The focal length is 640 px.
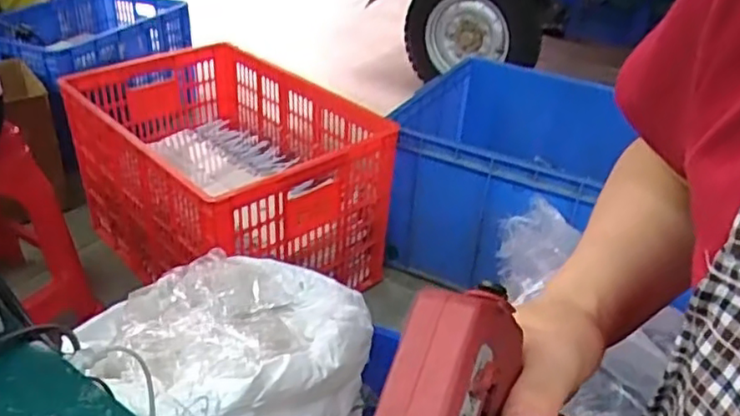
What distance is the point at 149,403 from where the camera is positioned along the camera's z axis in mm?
581

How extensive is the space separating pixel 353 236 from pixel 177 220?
39.1cm

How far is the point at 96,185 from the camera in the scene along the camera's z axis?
56.25 inches

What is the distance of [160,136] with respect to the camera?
1.712 metres

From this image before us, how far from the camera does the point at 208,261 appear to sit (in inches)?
36.97

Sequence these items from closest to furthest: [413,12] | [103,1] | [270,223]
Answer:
[270,223], [103,1], [413,12]

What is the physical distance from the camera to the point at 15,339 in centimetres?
34.8

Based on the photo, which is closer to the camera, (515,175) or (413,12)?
(515,175)

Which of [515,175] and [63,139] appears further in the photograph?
[63,139]

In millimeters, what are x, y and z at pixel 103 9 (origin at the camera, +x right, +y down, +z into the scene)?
(-832, -619, 1941)

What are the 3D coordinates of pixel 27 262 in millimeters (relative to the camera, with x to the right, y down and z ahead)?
(-785, 126, 1422)

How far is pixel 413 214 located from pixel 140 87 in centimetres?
76.5

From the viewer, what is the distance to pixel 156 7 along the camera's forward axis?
6.472ft

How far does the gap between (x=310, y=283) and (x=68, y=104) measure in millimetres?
753

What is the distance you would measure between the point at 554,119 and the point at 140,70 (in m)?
1.104

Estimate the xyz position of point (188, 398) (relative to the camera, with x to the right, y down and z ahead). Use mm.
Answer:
(-174, 182, 601)

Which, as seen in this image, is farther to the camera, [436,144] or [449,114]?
[449,114]

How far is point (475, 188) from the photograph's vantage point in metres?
1.371

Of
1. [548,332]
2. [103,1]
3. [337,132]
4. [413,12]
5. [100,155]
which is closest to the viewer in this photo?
[548,332]

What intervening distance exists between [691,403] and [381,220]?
1242mm

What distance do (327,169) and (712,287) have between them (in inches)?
40.45

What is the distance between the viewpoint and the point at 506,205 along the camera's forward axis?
1.334m

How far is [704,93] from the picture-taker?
0.878 ft
